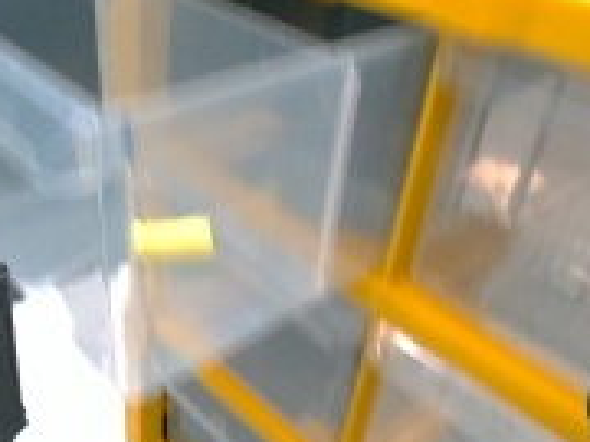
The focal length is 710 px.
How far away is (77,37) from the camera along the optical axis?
24.8cm

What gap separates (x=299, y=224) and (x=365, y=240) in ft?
0.113

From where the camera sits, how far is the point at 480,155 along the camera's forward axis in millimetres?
193

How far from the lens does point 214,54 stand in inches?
8.29

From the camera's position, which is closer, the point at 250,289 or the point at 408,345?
the point at 250,289

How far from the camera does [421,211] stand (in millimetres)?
213

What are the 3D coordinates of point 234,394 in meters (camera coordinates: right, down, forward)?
(-0.027, 0.076, 0.304)

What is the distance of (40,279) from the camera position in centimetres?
18.6

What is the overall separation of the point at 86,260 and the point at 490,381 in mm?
119

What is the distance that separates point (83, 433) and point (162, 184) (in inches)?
12.58

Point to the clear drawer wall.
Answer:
[24, 142]

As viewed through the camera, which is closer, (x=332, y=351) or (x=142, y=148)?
(x=142, y=148)

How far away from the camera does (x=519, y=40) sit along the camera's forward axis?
0.168m

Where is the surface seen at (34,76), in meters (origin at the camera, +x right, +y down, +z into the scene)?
(-0.052, -0.029, 0.139)

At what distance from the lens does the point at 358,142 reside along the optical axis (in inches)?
7.45

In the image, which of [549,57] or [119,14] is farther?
[119,14]

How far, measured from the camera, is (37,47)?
0.239 m

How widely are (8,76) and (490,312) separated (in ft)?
0.467
